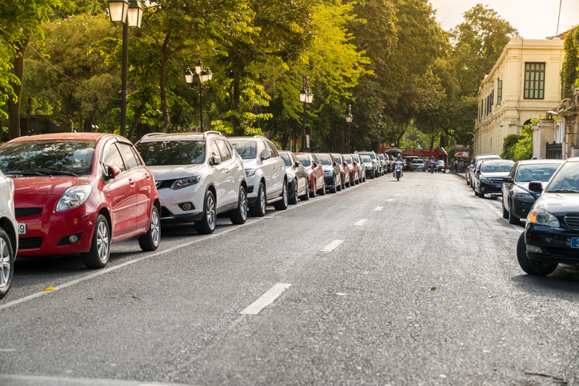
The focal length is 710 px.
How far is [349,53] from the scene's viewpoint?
138 feet

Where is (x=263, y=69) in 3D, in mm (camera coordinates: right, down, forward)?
(-1361, -6493, 37375)

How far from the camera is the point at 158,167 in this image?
42.0 ft

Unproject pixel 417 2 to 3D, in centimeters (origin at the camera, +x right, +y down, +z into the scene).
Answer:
(1031, -1538, 5766)

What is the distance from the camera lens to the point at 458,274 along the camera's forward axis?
27.5 ft

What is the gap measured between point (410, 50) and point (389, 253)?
50.3 m

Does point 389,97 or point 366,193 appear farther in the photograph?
point 389,97

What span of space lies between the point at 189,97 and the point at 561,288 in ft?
113

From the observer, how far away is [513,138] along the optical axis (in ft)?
166

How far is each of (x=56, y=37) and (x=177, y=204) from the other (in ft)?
98.0

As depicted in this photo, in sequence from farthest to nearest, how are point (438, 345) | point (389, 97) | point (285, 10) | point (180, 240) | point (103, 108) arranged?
point (389, 97), point (103, 108), point (285, 10), point (180, 240), point (438, 345)

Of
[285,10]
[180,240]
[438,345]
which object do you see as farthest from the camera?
[285,10]

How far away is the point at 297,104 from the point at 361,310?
3706 centimetres

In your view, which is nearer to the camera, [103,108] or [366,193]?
[366,193]

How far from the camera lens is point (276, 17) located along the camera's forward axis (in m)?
26.0

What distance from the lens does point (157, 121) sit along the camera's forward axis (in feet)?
99.7

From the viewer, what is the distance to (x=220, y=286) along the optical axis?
7363 mm

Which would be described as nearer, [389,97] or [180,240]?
[180,240]

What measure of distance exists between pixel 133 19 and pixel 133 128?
9.36 metres

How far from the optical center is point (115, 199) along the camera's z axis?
9.12 metres

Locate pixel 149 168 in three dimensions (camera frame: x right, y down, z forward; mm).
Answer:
(-2512, -444, 12773)

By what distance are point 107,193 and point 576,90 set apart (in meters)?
25.0

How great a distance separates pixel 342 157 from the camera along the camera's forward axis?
33969mm
